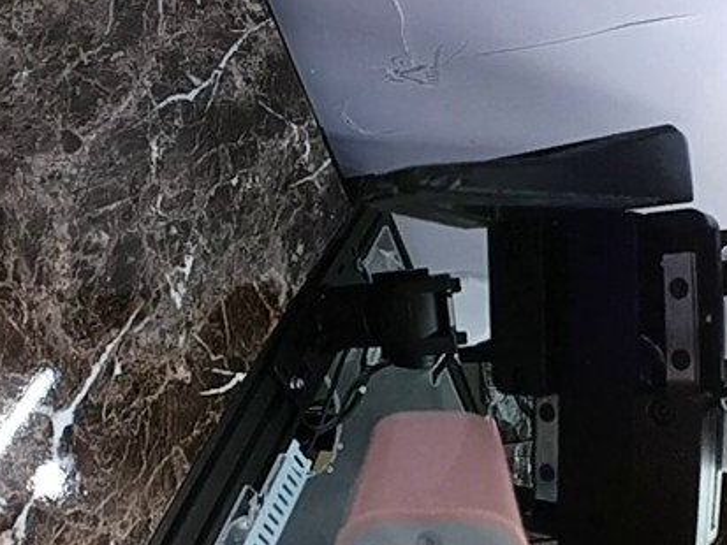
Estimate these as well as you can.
Is the surface at (344,116) farther from the camera than the surface at (95,447), or is it the other way around? Tell me briefly. -> The surface at (344,116) is deeper.
How far does the surface at (236,544) lie from the point of view of this shot? Give it in mm. Tell me briefly. -> Around 462 millimeters.
Is the surface at (367,173) or is the surface at (664,426) the farther one from the camera? Tell me briefly. -> I think the surface at (367,173).
Range to the surface at (194,229)? Give it in mm. Tell me briefly. -> It's 467 millimeters away.
Please tell me the depth of the surface at (331,194) as seen from the camera. Give it in mm. Tell me briefly. -> 656 millimeters, roughly.
Estimate how far the surface at (236,544) lies from the surface at (344,116) in the physical scene. Give it in mm. Tell me briefly. -> 487 millimeters or so.
